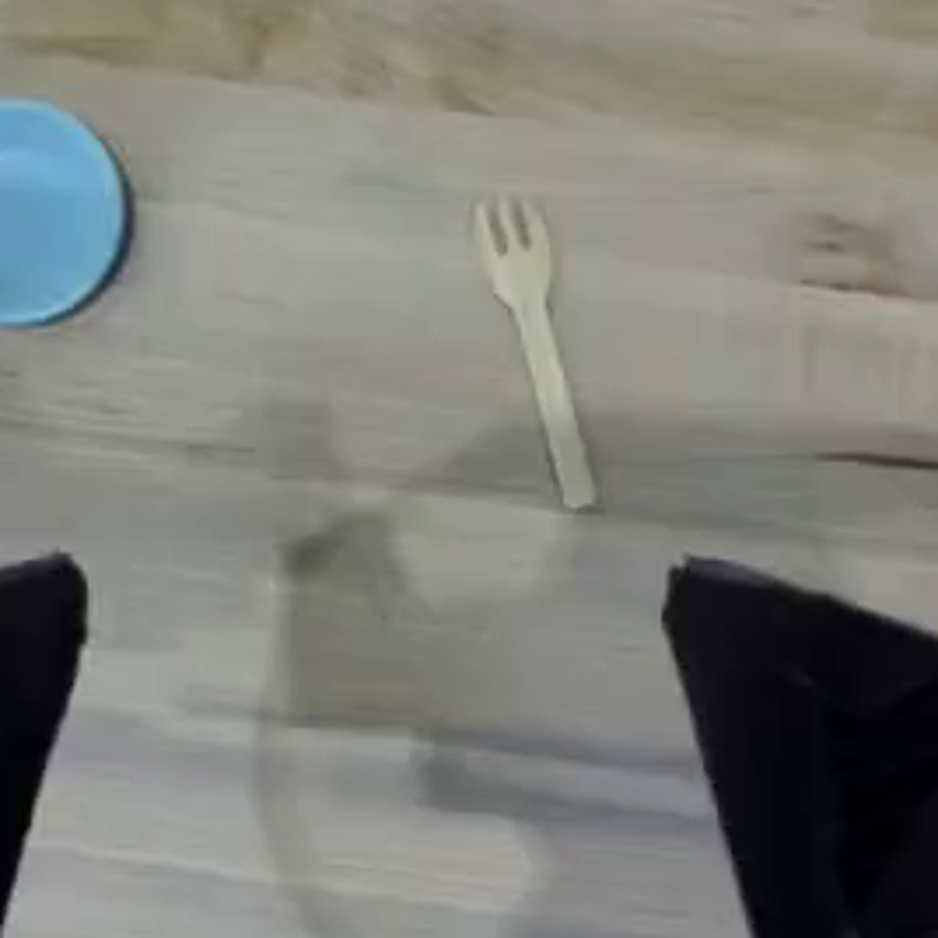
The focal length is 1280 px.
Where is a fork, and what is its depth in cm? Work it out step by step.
Position in the image: (512, 232)
Endpoints: (502, 200), (580, 509)
Apparent size = sqrt((580 - 502)**2 + (509 - 200)**2) = 319 px
Real size ~ 11.4 cm
Depth = focal length * real size / apparent size = 1280 * 11.4 / 319 = 45.7 cm
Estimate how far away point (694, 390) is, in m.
0.462
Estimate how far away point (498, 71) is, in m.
0.461
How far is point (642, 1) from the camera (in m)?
0.461
